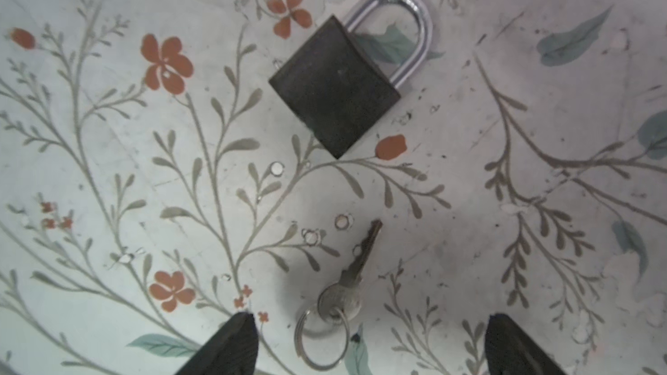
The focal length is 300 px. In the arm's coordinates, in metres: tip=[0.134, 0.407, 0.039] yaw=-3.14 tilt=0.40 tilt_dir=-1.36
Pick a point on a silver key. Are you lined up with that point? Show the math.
Silver key: pixel (340, 296)
Going straight down, the gripper lands at: (372, 302)
Error right in the image: about -0.011 m
Error up in the image: about 0.002 m
Image right, in the arm's axes = (cos(yaw), sin(yaw)) = (cos(-3.14), sin(-3.14)) = (-1.000, -0.002)
Image up, in the arm's axes = (-sin(yaw), cos(yaw)) = (0.002, -1.000)
Move = error right * image right + error up * image up = -0.011 * (-1.000, -0.002) + 0.002 * (0.002, -1.000) = (0.011, -0.002) m
New position = tip + move = (0.134, 0.407) + (0.011, -0.002) = (0.145, 0.405) m
Distance to move = sqrt(0.011^2 + (-0.002)^2) = 0.011 m
Lined up (within 0.02 m)? 0.011 < 0.02, so yes
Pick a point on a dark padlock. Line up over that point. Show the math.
Dark padlock: pixel (337, 91)
Going straight down, the gripper lands at: (372, 302)
Error right in the image: about -0.009 m
Error up in the image: about 0.070 m
Image right, in the arm's axes = (cos(yaw), sin(yaw)) = (cos(-3.14), sin(-3.14)) = (-1.000, -0.002)
Image up, in the arm's axes = (-sin(yaw), cos(yaw)) = (0.002, -1.000)
Move = error right * image right + error up * image up = -0.009 * (-1.000, -0.002) + 0.070 * (0.002, -1.000) = (0.009, -0.070) m
New position = tip + move = (0.134, 0.407) + (0.009, -0.070) = (0.143, 0.337) m
Distance to move = sqrt(0.009^2 + (-0.070)^2) = 0.071 m
Lined up before the move (within 0.02 m)? 0.071 >= 0.02, so no
